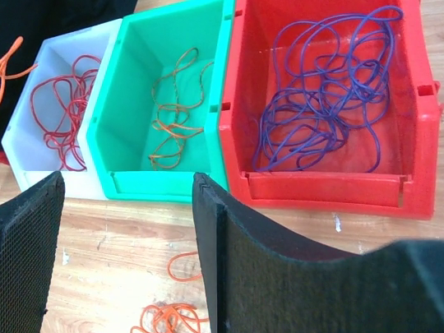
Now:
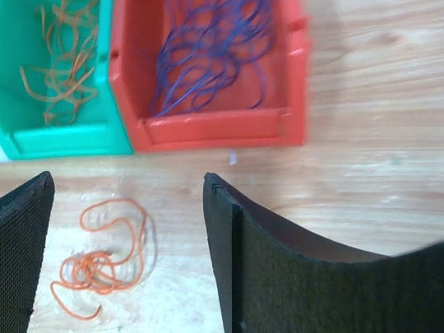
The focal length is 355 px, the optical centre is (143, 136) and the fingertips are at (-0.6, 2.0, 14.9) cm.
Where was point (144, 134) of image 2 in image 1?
[246, 187]
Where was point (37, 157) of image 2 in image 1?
[133, 199]
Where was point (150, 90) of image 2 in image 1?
[252, 145]
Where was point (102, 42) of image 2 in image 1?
[213, 94]
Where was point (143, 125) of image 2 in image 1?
[246, 178]
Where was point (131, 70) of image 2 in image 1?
[237, 123]
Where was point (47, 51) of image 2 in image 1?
[155, 102]
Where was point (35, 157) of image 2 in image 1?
[131, 198]
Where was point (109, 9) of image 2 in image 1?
[223, 66]
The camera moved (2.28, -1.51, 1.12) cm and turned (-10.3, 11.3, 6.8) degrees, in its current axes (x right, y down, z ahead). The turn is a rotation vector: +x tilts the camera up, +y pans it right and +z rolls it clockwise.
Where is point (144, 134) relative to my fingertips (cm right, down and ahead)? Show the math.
Match in image 1: (246, 187)
Lens distortion: small
Without the rotation = (246, 187) rotated by (10.3, -11.3, -6.8) degrees = (174, 114)
Disparity in x = 174 - 144 = 30 px
Pixels from centre = 174 - 143 = 31 px
Depth = (focal length * move right - pixels from centre * move ahead) / disparity = (355 * 2.28 - 31 * 1.12) / 30 = (809.4 - 34.72) / 30 = 774.68 / 30 = 25.8 cm
Right of the camera = (x - centre x) * depth / focal length = (144 - 143) * 25.8 / 355 = 0.1 cm
Down from the camera = (y - centre y) * depth / focal length = (134 - 136) * 25.8 / 355 = -0.1 cm
From the fingertips = (right, down, depth) - fingertips = (0.1, -0.1, 25.8) - (-0.6, 2.0, 14.9) = (0.7, -2.1, 10.9) cm
Would closing now pinch that exact spot? no
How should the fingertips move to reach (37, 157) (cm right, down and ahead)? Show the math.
Match in image 1: (133, 199)
Lens distortion: small
Without the rotation = (133, 199) rotated by (10.3, -11.3, -6.8) degrees = (66, 140)
Disparity in x = 66 - 37 = 29 px
Pixels from centre = 66 - 143 = -77 px
Depth = (focal length * move right - pixels from centre * move ahead) / disparity = (355 * 2.28 - (-77) * 1.12) / 29 = (809.4 - (-86.24)) / 29 = 895.64 / 29 = 30.9 cm
Right of the camera = (x - centre x) * depth / focal length = (37 - 143) * 30.9 / 355 = -9.2 cm
Down from the camera = (y - centre y) * depth / focal length = (157 - 136) * 30.9 / 355 = 1.8 cm
From the fingertips = (right, down, depth) - fingertips = (-9.2, 1.8, 30.9) - (-0.6, 2.0, 14.9) = (-8.6, -0.2, 16.0) cm
Would closing now pinch that exact spot? no
